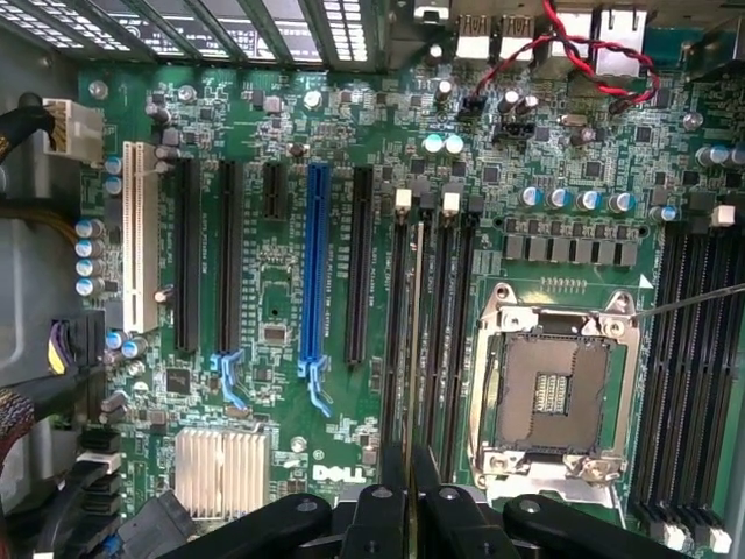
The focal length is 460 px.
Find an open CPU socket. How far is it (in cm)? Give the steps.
Position in the image: (558, 396)
Opposite edges: (474, 390), (632, 400)
Span in pixels = √((632 − 474)² + (400 − 390)²) = 158 px
Physical span ≈ 7.7 cm
Distance = focal length × physical span ÷ span in pixels = 460 × 7.7 ÷ 158 = 22.4 cm
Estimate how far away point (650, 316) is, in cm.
21.5
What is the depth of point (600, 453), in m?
0.222
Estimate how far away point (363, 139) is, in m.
0.212
